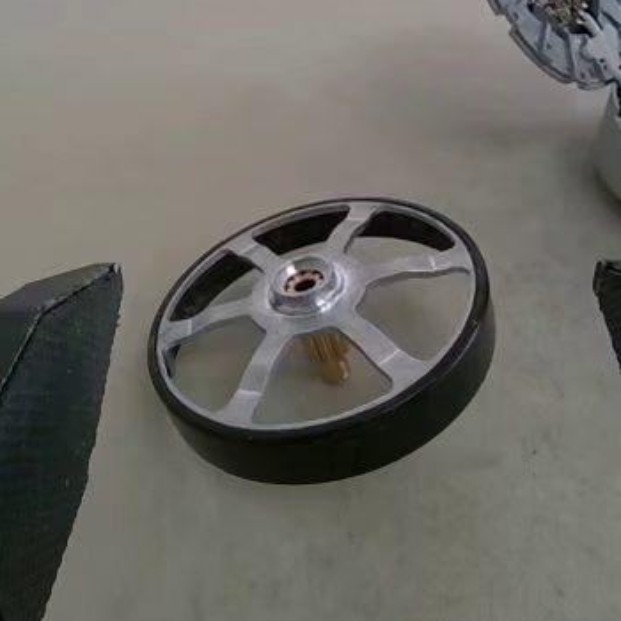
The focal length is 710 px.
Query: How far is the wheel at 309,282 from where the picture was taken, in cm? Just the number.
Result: 16.9
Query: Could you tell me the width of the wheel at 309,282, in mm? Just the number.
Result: 76
